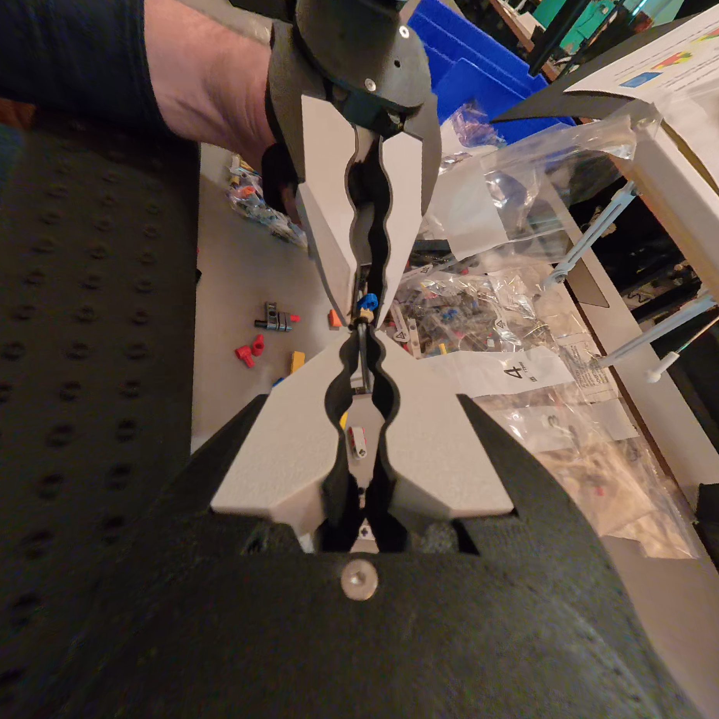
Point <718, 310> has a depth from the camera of 0.952 meters.
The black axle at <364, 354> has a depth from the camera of 0.132 meters.
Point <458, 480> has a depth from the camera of 0.069 meters.
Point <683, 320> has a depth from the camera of 0.276 meters.
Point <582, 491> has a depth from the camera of 0.238 meters.
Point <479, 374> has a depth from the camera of 0.255 meters.
